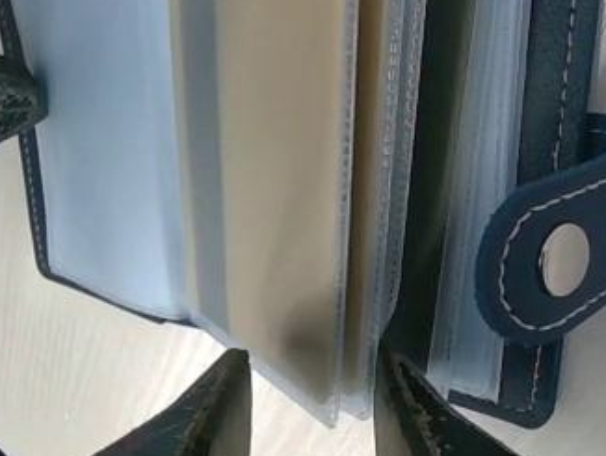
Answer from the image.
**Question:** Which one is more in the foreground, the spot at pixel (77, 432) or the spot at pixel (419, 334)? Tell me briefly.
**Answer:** The spot at pixel (419, 334) sits closer.

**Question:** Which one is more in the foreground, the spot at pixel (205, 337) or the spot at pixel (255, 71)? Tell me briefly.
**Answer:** The spot at pixel (255, 71) sits closer.

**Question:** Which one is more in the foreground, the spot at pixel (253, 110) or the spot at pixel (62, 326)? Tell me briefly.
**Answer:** The spot at pixel (253, 110) sits closer.

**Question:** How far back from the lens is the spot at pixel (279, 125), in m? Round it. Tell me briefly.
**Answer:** 0.15 metres or so.

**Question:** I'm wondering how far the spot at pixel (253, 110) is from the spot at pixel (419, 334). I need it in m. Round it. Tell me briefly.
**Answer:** Straight line: 0.06 metres.

